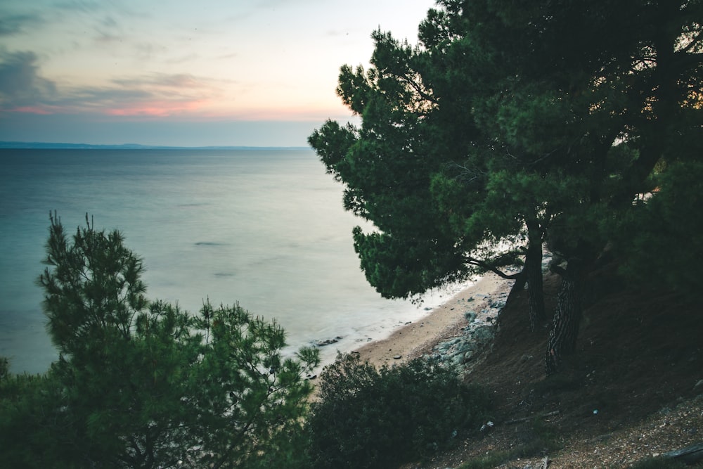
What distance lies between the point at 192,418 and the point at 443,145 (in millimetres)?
6690

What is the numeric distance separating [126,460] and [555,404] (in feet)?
23.1

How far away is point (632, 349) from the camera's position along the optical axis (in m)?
8.66

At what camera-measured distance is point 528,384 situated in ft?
31.0

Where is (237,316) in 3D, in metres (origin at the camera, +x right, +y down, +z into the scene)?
(-1.88, 1.35, 7.36)

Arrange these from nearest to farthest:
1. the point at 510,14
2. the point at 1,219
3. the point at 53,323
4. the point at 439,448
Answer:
the point at 53,323 → the point at 510,14 → the point at 439,448 → the point at 1,219

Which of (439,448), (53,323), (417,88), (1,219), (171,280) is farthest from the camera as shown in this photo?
(1,219)

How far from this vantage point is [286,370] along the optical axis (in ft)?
21.6

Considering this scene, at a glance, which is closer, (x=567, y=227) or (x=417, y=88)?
(x=567, y=227)

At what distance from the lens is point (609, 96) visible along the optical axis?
6.61 meters

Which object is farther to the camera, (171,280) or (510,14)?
(171,280)

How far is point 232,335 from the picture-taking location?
275 inches

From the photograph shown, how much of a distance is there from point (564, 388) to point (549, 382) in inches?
11.7

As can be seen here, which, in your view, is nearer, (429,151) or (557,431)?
(557,431)

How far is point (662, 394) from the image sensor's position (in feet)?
22.8

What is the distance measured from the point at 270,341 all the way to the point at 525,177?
460 centimetres

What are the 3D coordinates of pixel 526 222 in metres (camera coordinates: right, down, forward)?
(3.10, -0.21, 7.95)

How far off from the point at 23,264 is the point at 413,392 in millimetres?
32848

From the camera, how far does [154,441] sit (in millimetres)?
5895

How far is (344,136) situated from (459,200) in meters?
4.98

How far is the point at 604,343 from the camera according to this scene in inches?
368

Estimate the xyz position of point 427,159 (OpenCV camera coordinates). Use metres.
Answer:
(1.58, -1.58, 9.38)

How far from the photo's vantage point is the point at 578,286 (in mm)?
8742
